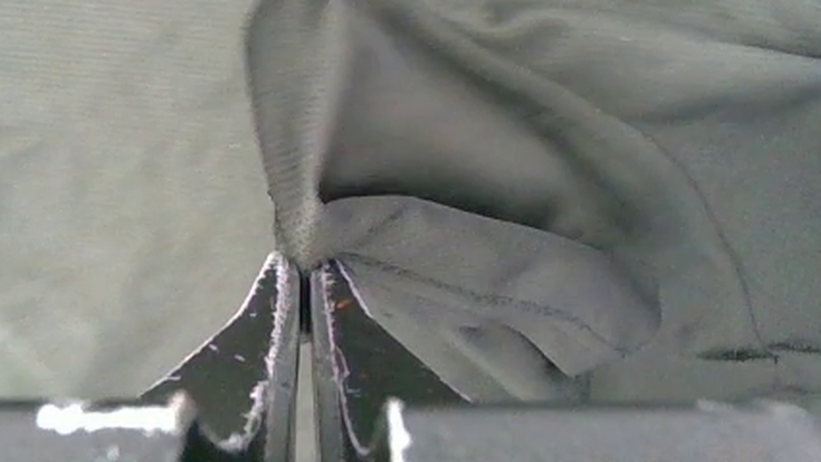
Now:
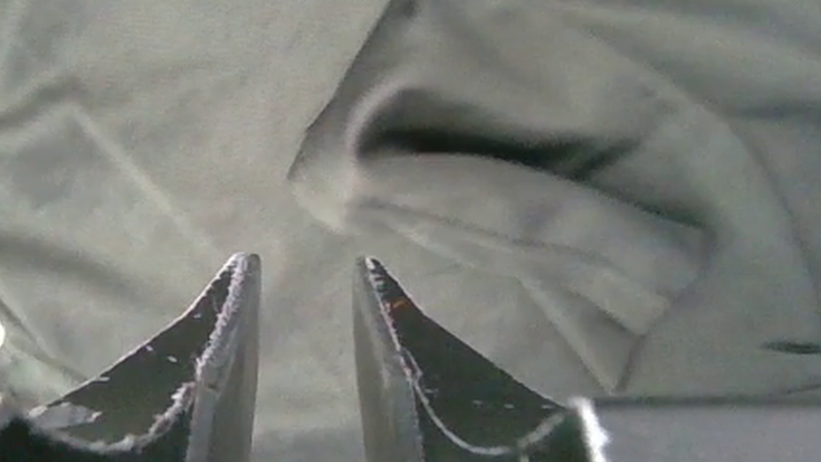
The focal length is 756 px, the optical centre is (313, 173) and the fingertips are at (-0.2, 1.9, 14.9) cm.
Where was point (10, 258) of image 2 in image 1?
out of view
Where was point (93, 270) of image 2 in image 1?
out of view
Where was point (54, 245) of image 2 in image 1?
out of view
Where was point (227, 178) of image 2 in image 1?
[24, 259]
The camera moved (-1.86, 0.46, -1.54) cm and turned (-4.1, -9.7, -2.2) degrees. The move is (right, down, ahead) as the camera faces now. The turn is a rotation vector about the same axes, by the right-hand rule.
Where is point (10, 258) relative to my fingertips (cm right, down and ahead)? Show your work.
Match in image 1: out of view, so can't triangulate
Depth by eye: about 28.2 cm
Right of the camera = (x - centre x) * depth / focal length = (10 - 313) * 28.2 / 756 = -11.3 cm
Down from the camera = (y - centre y) * depth / focal length = (258 - 173) * 28.2 / 756 = 3.2 cm
From the fingertips = (right, down, depth) - fingertips = (-11.3, 3.2, 28.2) - (-0.2, 1.9, 14.9) = (-11.1, 1.3, 13.3) cm
Between the fingers? no
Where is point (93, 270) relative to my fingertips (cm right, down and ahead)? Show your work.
Match in image 1: out of view, so can't triangulate
Depth by eye: about 27.3 cm
Right of the camera = (x - centre x) * depth / focal length = (93 - 313) * 27.3 / 756 = -7.9 cm
Down from the camera = (y - centre y) * depth / focal length = (270 - 173) * 27.3 / 756 = 3.5 cm
From the fingertips = (right, down, depth) - fingertips = (-7.9, 3.5, 27.3) - (-0.2, 1.9, 14.9) = (-7.7, 1.6, 12.4) cm
Between the fingers? no
